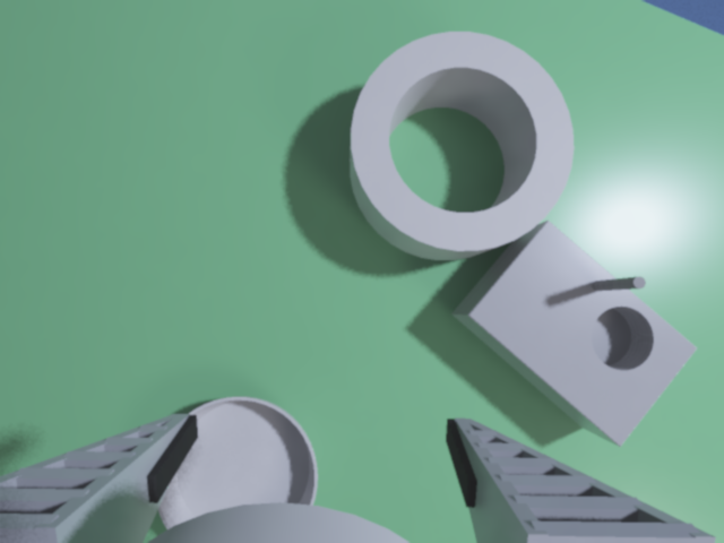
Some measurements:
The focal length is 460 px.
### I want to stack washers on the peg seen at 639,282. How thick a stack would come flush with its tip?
about 35 millimeters

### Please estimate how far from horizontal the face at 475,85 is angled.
about 90 deg

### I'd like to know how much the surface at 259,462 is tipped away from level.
about 0 deg

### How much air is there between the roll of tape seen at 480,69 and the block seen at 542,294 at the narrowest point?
about 4 millimeters

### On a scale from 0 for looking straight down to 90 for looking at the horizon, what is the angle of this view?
about 5 deg

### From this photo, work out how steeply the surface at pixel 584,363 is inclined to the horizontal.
about 0 deg

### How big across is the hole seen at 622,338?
about 33 millimeters

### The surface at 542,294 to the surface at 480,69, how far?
about 121 millimeters

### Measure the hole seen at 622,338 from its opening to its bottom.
about 19 millimeters

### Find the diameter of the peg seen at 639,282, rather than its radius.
about 6 millimeters

